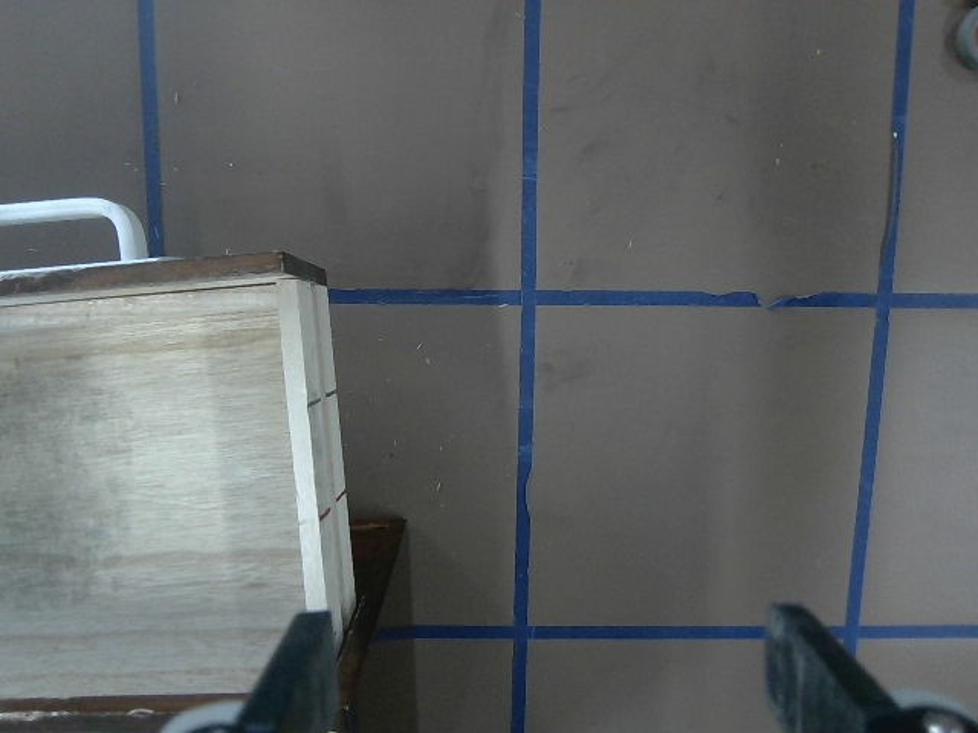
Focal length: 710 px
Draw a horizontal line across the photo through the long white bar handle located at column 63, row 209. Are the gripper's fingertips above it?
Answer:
No
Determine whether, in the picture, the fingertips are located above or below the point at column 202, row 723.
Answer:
Above
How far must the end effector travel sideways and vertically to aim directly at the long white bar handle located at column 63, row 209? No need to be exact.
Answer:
Left: 21 cm; up: 11 cm
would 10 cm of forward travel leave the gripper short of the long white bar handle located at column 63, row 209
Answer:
Yes
